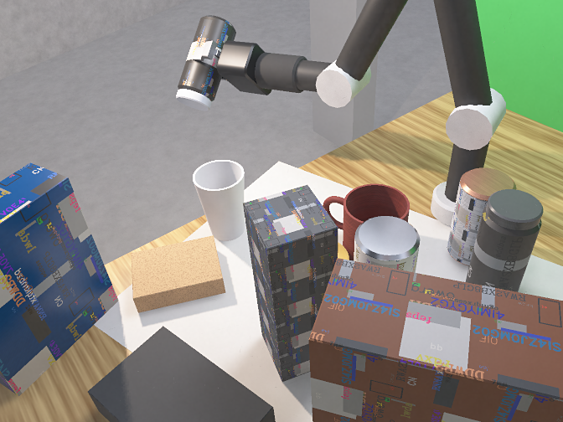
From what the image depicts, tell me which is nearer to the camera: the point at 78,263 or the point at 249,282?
the point at 78,263

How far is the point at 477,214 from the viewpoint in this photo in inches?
25.08

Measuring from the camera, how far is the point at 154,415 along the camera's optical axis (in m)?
0.52

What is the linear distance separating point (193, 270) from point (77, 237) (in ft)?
0.51

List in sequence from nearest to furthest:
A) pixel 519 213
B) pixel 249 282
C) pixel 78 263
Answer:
pixel 519 213 < pixel 78 263 < pixel 249 282

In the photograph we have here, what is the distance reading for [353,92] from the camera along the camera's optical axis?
2.421 feet

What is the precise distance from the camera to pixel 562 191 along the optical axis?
804 mm

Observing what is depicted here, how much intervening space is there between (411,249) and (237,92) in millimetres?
2340

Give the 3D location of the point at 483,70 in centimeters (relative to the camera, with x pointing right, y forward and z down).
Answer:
(24.6, 62.9, -17.0)

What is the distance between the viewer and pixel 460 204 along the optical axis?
653mm

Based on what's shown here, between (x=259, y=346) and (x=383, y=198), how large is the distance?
0.27 metres

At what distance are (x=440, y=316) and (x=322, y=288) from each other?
25.2 cm

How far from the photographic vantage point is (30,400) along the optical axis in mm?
587

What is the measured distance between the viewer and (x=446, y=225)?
29.97 inches

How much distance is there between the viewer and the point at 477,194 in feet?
2.04

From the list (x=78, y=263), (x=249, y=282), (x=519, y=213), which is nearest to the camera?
(x=519, y=213)

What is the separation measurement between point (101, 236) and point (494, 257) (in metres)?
1.66

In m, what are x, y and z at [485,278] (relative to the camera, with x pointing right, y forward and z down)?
(0.244, 0.618, 0.081)

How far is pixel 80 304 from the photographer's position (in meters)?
0.63

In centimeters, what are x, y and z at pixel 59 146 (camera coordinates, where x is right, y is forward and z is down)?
(-106.0, 248.3, -31.0)

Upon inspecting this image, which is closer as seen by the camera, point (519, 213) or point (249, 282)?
point (519, 213)

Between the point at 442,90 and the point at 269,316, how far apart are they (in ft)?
7.84
